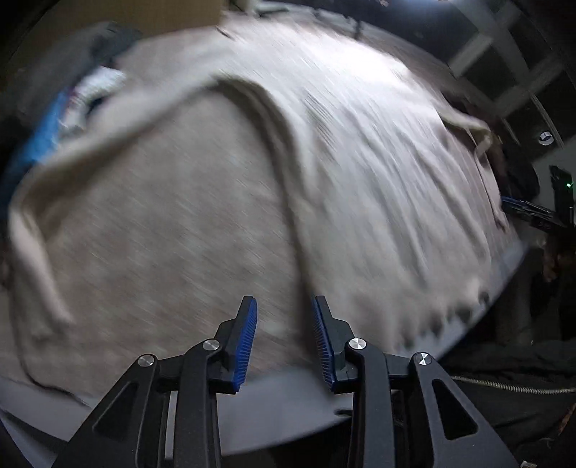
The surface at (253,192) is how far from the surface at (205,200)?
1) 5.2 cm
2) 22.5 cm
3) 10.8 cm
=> 1
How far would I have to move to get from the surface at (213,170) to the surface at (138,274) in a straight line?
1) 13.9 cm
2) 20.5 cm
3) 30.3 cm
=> 1
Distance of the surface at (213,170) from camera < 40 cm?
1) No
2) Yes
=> 2
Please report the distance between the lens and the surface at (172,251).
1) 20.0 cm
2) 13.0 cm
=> 1
